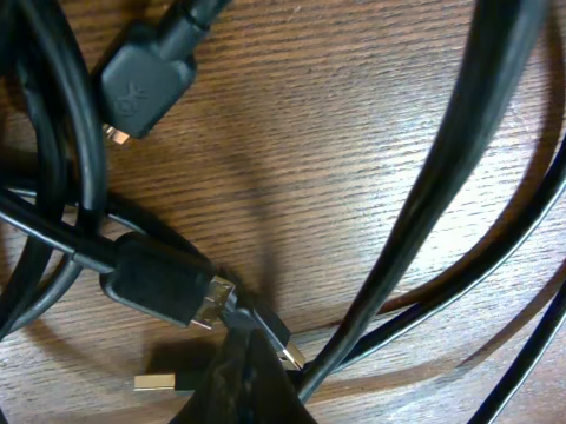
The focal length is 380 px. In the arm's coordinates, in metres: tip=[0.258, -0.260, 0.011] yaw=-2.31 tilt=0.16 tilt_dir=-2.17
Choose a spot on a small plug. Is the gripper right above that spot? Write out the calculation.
Small plug: at (144, 74)
Spot straight below the gripper: (244, 315)
Offset right in the image: about -0.020 m
Offset up in the image: about 0.065 m
Image right, in the arm's axes = (cos(yaw), sin(yaw)) = (cos(-2.31), sin(-2.31)) = (-0.674, -0.739)
Image up, in the arm's axes = (-sin(yaw), cos(yaw)) = (0.739, -0.674)
Move = offset right * image right + offset up * image up = -0.020 * (-0.674, -0.739) + 0.065 * (0.739, -0.674) = (0.062, -0.029) m
Target = tip + move = (0.258, -0.260) + (0.062, -0.029) = (0.320, -0.289) m
Distance to move = sqrt(0.062^2 + (-0.029)^2) = 0.068 m
Lined up (within 0.02 m)? 0.068 >= 0.02, so no
